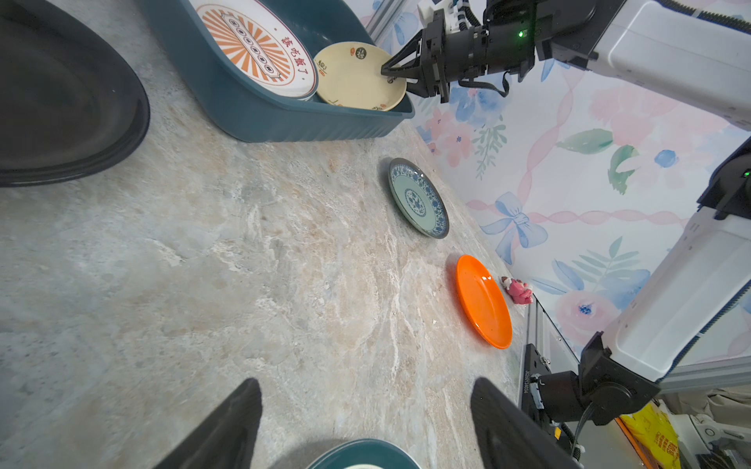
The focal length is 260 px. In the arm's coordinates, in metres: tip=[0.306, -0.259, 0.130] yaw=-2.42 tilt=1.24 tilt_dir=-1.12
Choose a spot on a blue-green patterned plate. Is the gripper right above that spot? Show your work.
Blue-green patterned plate: pixel (366, 453)
Going straight down, the gripper lands at: (253, 420)
Gap right in the image: about 0.080 m
Gap up in the image: about -0.015 m
Image right, in the arm's axes = (cos(yaw), sin(yaw)) = (cos(-2.42), sin(-2.42)) = (-0.751, -0.661)
Image up, in the arm's axes = (-sin(yaw), cos(yaw)) = (0.661, -0.751)
Move = gap right * image right + gap up * image up = 0.080 * (-0.751, -0.661) + (-0.015) * (0.661, -0.751) = (-0.070, -0.042) m
Goal = tip + move = (0.306, -0.259) + (-0.070, -0.042) = (0.236, -0.301) m
Length of the move = sqrt((-0.070)^2 + (-0.042)^2) = 0.082 m
Lined up (within 0.02 m)? 0.082 >= 0.02, so no
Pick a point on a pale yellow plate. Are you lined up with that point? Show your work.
Pale yellow plate: pixel (353, 85)
Going straight down, the gripper lands at: (253, 420)
Gap right in the image: about 0.026 m
Gap up in the image: about 0.418 m
Image right, in the arm's axes = (cos(yaw), sin(yaw)) = (cos(-2.42), sin(-2.42)) = (-0.751, -0.661)
Image up, in the arm's axes = (-sin(yaw), cos(yaw)) = (0.661, -0.751)
Move = gap right * image right + gap up * image up = 0.026 * (-0.751, -0.661) + 0.418 * (0.661, -0.751) = (0.257, -0.331) m
Goal = tip + move = (0.306, -0.259) + (0.257, -0.331) = (0.563, -0.590) m
Length of the move = sqrt(0.257^2 + (-0.331)^2) = 0.419 m
Lined up (within 0.02 m)? 0.419 >= 0.02, so no
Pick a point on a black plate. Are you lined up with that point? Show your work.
Black plate: pixel (74, 101)
Going straight down, the gripper lands at: (253, 420)
Gap right in the image: about -0.173 m
Gap up in the image: about 0.161 m
Image right, in the arm's axes = (cos(yaw), sin(yaw)) = (cos(-2.42), sin(-2.42)) = (-0.751, -0.661)
Image up, in the arm's axes = (-sin(yaw), cos(yaw)) = (0.661, -0.751)
Move = gap right * image right + gap up * image up = -0.173 * (-0.751, -0.661) + 0.161 * (0.661, -0.751) = (0.236, -0.007) m
Goal = tip + move = (0.306, -0.259) + (0.236, -0.007) = (0.542, -0.266) m
Length of the move = sqrt(0.236^2 + (-0.007)^2) = 0.236 m
Lined up (within 0.02 m)? 0.236 >= 0.02, so no
